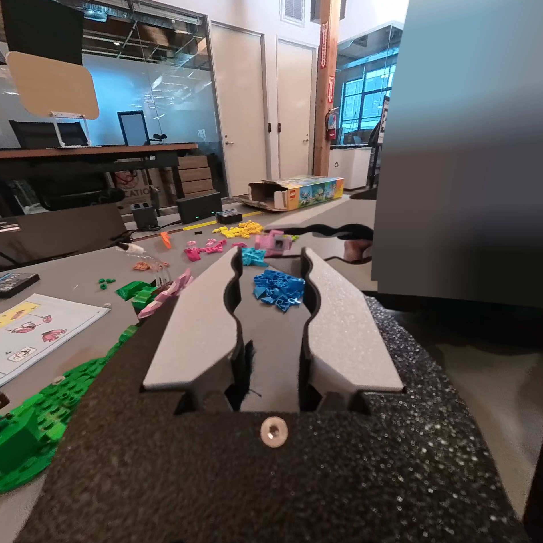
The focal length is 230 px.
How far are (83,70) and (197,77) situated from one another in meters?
2.841

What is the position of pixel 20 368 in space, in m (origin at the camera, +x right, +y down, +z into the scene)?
(-0.223, 0.086, 0.204)

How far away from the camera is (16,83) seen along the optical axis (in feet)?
3.394

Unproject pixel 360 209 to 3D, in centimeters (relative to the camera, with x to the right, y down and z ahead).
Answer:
(6.3, -4.4, 16.3)

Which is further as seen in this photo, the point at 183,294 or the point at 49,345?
the point at 49,345

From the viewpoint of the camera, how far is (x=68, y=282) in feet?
1.119

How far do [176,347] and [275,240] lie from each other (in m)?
0.099

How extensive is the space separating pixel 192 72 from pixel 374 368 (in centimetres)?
454.5

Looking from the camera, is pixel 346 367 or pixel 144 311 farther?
pixel 144 311

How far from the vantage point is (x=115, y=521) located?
38 millimetres

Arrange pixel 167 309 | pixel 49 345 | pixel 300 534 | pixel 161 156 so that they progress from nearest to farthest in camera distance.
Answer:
pixel 300 534
pixel 167 309
pixel 49 345
pixel 161 156

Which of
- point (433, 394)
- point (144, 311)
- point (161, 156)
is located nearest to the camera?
point (433, 394)

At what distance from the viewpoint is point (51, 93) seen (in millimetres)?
1135

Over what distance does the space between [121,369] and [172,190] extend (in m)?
4.279

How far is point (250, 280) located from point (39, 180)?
239.4 cm

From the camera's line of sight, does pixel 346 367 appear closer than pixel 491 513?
No

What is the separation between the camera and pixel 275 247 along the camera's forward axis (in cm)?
15.4

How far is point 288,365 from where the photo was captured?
0.652 feet

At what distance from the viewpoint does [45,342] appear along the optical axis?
0.763ft

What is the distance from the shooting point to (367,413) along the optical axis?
0.058 m

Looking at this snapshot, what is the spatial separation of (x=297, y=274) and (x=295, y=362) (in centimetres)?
8.7

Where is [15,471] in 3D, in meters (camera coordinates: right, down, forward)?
(-0.149, 0.117, 0.134)

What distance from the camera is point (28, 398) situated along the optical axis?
17.3cm
